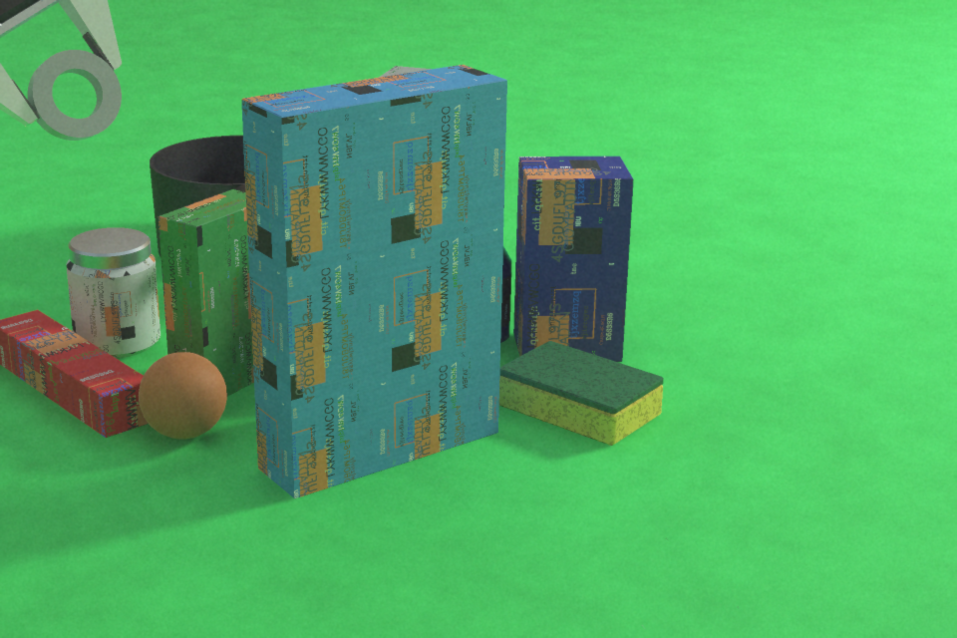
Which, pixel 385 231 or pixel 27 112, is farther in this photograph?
pixel 385 231

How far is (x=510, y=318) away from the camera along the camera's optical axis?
1.389 meters

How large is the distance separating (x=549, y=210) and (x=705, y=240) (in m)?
0.394

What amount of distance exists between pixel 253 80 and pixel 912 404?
4.083 ft

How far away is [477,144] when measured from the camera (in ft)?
3.506

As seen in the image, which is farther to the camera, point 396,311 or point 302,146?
point 396,311

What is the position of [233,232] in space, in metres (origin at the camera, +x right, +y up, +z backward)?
(-0.194, 0.068, -1.186)

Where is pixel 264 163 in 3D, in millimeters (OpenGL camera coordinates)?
(-143, 103, -999)

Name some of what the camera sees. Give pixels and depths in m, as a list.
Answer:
- ball (182,395): 1.121 m

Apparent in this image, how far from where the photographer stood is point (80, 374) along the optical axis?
1178 mm

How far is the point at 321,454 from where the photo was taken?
107.8cm

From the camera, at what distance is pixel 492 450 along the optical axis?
1.152m

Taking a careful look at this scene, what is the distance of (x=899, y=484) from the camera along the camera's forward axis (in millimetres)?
1113

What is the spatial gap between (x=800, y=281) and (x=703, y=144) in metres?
0.478

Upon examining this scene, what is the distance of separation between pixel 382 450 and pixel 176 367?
0.168 m

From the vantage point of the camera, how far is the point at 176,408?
1121 millimetres

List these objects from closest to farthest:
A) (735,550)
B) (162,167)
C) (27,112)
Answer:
(27,112), (735,550), (162,167)

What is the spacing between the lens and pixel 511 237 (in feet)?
5.218
